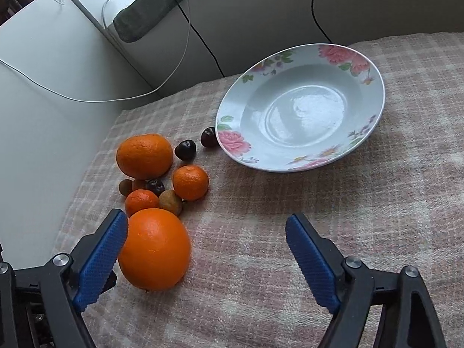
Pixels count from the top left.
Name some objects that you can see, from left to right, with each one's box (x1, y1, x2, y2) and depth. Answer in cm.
1. large orange fruit: [116, 134, 173, 180]; 26.8 cm
2. large orange fruit: [118, 208, 191, 291]; 16.0 cm
3. large orange fruit: [172, 165, 209, 201]; 22.4 cm
4. white floral plate: [216, 44, 385, 172]; 22.8 cm

